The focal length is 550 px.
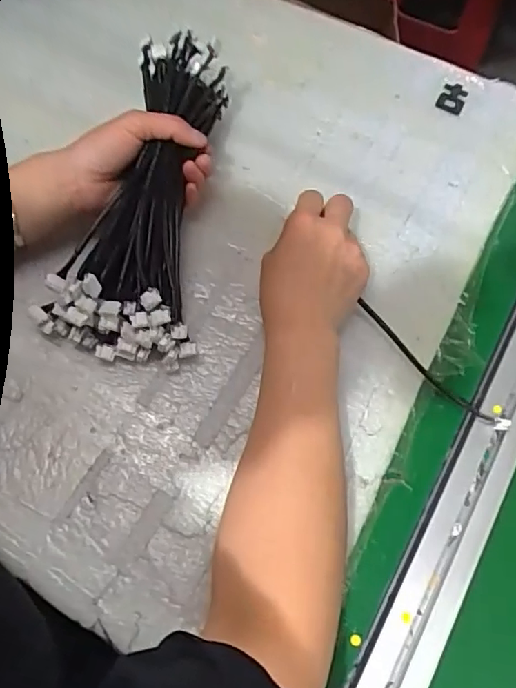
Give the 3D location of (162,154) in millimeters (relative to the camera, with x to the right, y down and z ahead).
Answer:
(-73, -144, 416)

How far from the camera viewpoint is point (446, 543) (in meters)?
0.393

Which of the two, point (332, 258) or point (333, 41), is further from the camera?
point (333, 41)

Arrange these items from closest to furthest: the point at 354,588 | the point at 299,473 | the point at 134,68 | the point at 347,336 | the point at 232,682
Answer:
the point at 232,682 < the point at 299,473 < the point at 354,588 < the point at 347,336 < the point at 134,68

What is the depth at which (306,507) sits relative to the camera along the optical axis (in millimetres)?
321

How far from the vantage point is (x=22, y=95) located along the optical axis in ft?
1.678

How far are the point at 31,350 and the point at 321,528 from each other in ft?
0.813

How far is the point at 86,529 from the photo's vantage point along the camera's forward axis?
1.193ft

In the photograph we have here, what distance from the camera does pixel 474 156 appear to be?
1.669ft

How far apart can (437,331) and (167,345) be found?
0.213 m

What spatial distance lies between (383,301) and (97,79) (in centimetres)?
34.3

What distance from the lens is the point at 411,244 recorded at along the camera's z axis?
466 mm

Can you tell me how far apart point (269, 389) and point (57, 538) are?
0.559ft

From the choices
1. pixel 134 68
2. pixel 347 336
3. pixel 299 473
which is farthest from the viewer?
pixel 134 68

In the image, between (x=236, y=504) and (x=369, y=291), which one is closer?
(x=236, y=504)

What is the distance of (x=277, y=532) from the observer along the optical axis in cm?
31.5

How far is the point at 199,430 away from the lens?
0.396 metres

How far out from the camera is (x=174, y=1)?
0.576 m

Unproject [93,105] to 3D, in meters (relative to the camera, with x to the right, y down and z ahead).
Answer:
(-0.152, -0.221, 0.506)

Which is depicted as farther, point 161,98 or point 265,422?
point 161,98

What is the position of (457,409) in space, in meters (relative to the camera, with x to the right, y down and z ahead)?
(0.154, 0.050, 0.421)

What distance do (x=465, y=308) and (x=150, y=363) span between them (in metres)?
0.261

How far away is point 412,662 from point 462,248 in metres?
0.322
